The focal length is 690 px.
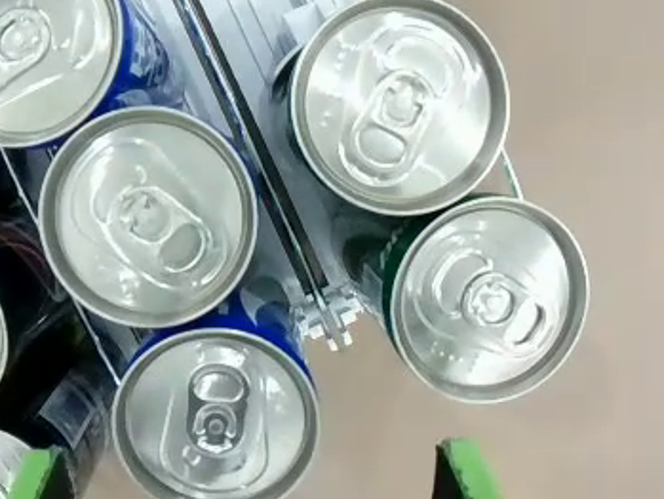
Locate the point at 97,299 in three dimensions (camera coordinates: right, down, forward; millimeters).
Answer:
(-55, 12, 156)

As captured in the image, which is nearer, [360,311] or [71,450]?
[71,450]

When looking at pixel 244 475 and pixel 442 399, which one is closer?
pixel 244 475

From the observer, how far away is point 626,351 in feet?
1.09

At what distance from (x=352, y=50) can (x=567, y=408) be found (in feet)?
0.81

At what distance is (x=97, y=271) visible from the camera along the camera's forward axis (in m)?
0.15

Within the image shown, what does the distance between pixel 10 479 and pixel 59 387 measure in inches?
1.68

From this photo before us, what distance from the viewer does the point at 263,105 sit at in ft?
0.94

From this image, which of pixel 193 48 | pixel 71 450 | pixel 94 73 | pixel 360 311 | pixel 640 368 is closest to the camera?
pixel 94 73

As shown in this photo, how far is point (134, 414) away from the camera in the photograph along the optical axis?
161 millimetres

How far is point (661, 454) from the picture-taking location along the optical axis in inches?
13.64

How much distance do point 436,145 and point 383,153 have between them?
0.01 m

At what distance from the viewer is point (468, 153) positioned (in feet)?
0.53

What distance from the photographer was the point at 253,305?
18.9 centimetres

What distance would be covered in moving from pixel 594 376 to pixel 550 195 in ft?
0.32

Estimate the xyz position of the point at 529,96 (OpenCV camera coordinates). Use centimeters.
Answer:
(9.3, -7.0, 30.4)

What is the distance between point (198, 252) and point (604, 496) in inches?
11.70

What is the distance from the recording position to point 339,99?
156 mm

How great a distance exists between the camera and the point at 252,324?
6.56 inches

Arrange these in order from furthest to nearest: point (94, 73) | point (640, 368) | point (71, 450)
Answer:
point (640, 368), point (71, 450), point (94, 73)

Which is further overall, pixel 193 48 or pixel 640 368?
pixel 640 368

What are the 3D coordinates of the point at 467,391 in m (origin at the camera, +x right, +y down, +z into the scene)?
(0.035, 0.036, 0.171)
